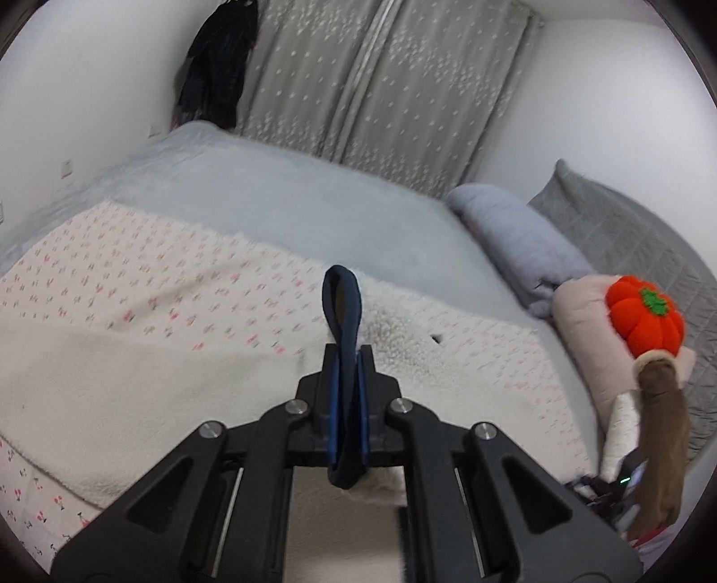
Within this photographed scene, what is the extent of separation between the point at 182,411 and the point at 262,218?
47.3 cm

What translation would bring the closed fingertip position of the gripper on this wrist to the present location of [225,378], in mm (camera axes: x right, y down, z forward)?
(-136, 68, 144)

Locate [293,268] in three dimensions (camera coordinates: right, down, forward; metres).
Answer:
(-0.098, -0.032, 0.493)

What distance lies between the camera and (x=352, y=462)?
0.079 metres

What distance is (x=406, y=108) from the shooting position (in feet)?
5.929

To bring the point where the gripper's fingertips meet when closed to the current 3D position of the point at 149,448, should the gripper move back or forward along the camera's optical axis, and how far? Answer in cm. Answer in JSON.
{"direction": "forward", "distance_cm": 4.1}

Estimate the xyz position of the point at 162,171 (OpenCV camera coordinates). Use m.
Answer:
(-0.538, -0.332, 0.621)

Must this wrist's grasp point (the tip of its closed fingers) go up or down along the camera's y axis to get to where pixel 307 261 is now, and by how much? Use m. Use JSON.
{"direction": "up", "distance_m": 0.082}

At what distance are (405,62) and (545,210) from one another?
1476 mm

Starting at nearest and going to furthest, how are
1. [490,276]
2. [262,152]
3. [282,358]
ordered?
1. [282,358]
2. [490,276]
3. [262,152]

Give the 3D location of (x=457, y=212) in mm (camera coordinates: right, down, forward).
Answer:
(543, -363, 1268)

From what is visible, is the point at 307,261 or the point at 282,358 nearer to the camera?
the point at 282,358

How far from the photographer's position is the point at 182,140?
33.43 inches

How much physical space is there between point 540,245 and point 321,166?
36.93 inches

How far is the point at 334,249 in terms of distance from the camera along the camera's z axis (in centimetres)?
60.0

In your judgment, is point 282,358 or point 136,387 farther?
point 282,358

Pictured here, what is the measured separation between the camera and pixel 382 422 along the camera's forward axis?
0.072 meters

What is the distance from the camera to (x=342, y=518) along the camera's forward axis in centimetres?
19.3

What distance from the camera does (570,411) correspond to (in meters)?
0.432

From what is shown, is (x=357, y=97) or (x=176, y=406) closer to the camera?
(x=176, y=406)

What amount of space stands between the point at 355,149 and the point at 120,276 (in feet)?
6.525

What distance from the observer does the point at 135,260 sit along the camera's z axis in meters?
0.352

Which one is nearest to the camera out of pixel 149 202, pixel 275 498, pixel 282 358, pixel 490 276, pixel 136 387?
pixel 275 498

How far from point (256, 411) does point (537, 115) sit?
2500 millimetres

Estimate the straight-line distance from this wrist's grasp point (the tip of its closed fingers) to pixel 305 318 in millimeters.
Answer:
283

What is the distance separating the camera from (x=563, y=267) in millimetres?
736
